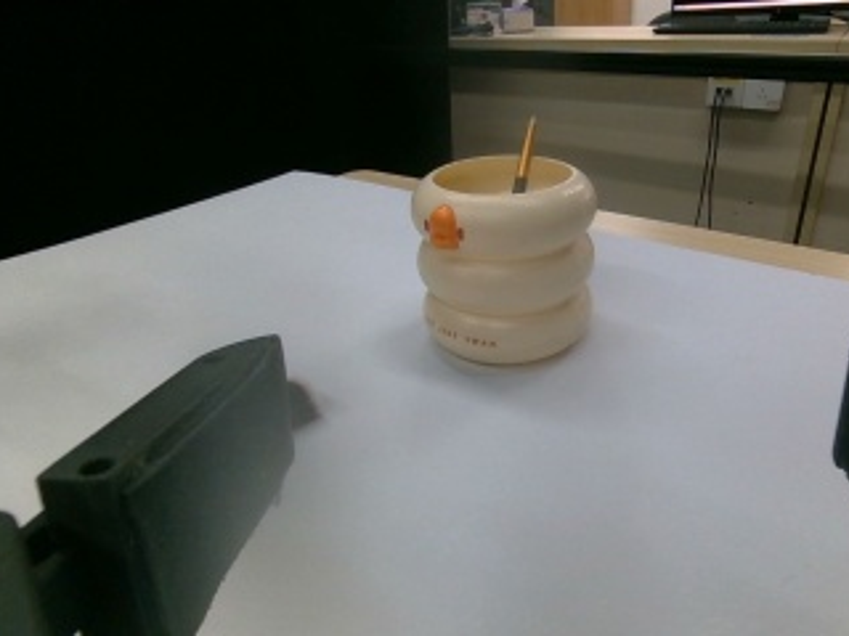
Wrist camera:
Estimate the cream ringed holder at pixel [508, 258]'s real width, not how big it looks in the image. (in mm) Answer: 97 mm
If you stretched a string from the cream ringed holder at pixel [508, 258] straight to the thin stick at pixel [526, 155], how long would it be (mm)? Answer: 86 mm
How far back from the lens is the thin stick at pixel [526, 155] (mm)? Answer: 346 mm
